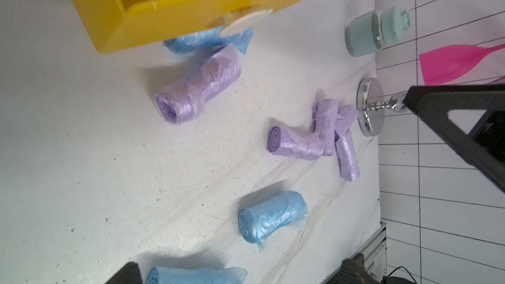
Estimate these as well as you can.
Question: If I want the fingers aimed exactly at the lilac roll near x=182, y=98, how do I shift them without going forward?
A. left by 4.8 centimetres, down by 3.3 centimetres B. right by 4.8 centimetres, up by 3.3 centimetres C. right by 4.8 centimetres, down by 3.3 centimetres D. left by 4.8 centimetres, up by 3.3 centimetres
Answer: D

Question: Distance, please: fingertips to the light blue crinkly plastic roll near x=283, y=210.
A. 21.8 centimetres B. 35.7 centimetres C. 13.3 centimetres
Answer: A

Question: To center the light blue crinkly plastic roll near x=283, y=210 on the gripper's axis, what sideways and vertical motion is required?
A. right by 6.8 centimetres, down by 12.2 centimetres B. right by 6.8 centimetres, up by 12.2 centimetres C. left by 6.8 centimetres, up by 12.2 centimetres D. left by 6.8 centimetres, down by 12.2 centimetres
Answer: A

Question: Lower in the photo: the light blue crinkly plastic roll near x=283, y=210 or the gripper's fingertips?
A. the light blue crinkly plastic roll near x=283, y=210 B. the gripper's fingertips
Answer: B

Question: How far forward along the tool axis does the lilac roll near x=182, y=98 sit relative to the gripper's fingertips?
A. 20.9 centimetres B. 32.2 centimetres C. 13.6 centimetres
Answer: C

